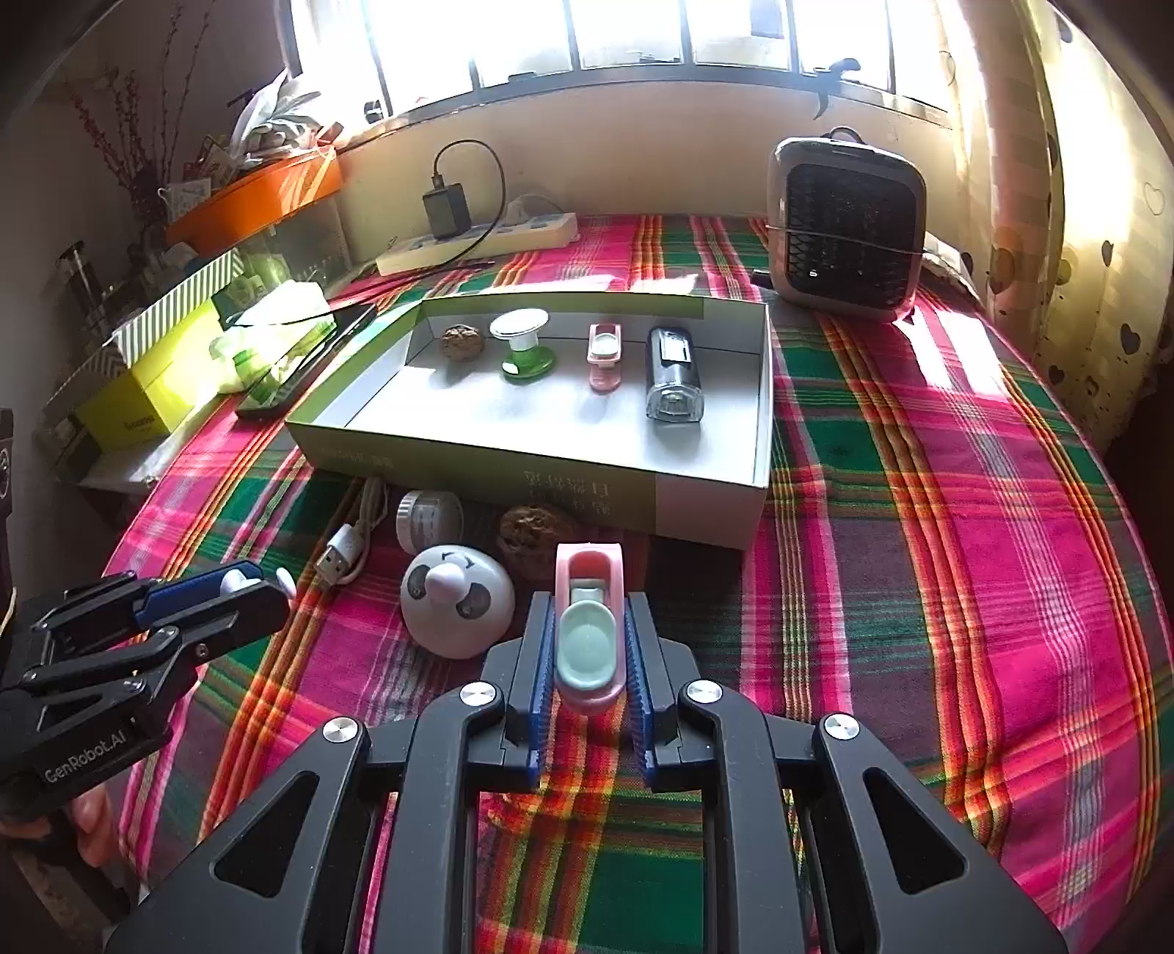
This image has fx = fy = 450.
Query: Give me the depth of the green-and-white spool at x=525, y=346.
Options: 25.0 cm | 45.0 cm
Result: 25.0 cm
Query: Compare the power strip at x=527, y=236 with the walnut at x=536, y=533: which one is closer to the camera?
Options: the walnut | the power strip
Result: the walnut
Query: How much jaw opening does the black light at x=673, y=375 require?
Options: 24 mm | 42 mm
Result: 24 mm
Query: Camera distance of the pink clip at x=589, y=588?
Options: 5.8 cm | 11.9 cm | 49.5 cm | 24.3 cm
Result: 11.9 cm
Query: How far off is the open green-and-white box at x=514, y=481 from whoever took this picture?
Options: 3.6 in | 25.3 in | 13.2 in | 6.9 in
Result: 6.9 in
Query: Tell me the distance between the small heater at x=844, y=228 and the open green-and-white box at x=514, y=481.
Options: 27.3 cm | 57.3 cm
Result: 27.3 cm
